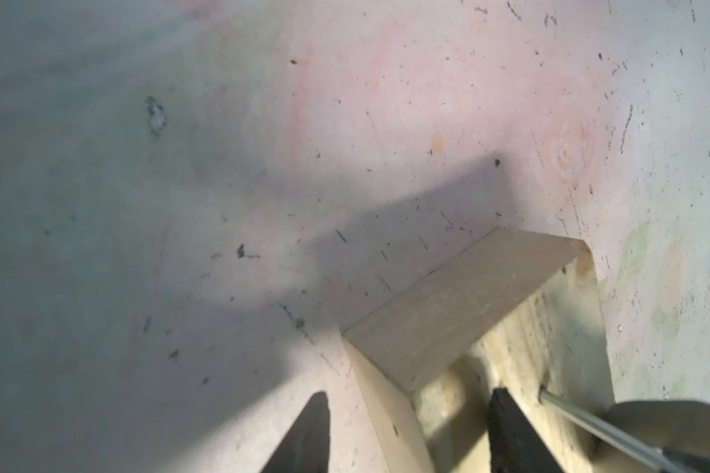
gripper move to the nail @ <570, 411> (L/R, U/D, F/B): right 5 centimeters, down 1 centimeter, forward 0 centimeters
